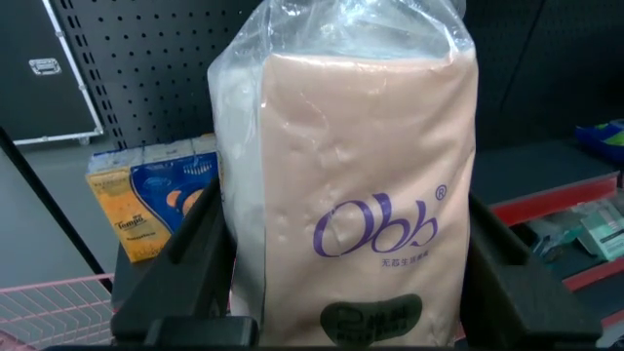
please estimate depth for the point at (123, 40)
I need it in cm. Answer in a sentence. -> From the look of it, the point at (123, 40) is 48.5 cm from the camera.
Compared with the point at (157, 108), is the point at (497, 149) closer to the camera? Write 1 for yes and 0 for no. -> 0
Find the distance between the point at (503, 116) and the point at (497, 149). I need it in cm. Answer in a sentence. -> The Euclidean distance from the point at (503, 116) to the point at (497, 149) measures 19.3 cm.
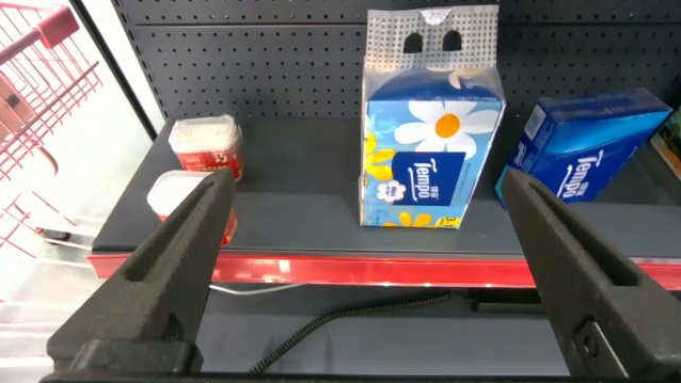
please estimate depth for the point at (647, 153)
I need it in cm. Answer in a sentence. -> From the look of it, the point at (647, 153) is 58.6 cm from the camera.
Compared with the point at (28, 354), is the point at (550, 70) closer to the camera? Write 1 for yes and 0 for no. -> 1
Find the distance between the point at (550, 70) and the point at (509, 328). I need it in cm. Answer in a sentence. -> The Euclidean distance from the point at (550, 70) to the point at (509, 328) measures 53.1 cm.
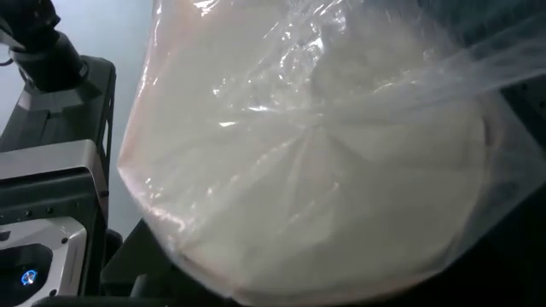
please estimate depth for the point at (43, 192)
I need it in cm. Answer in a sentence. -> From the look of it, the point at (43, 192) is 37.7 cm from the camera.
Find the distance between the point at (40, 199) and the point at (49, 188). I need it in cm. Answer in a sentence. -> The Euclidean distance from the point at (40, 199) to the point at (49, 188) measures 1.7 cm.
